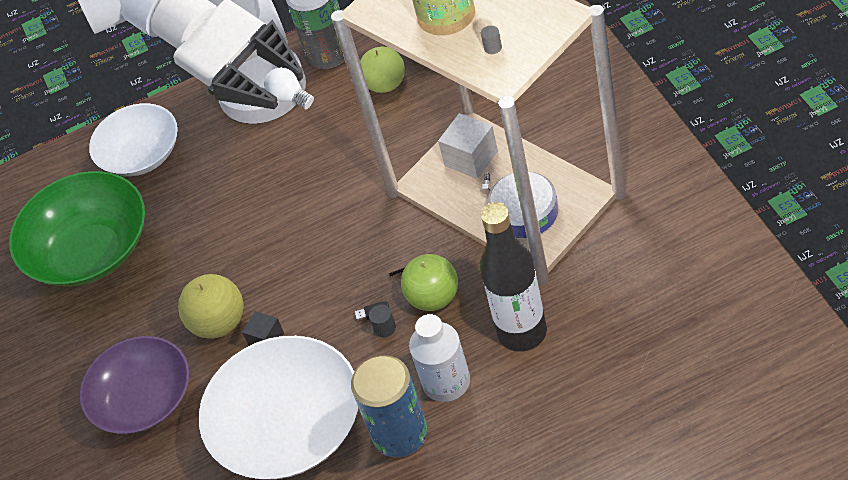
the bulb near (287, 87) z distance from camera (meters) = 1.64
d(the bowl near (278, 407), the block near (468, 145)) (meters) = 0.41
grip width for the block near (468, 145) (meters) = 0.07
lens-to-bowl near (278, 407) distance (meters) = 1.85
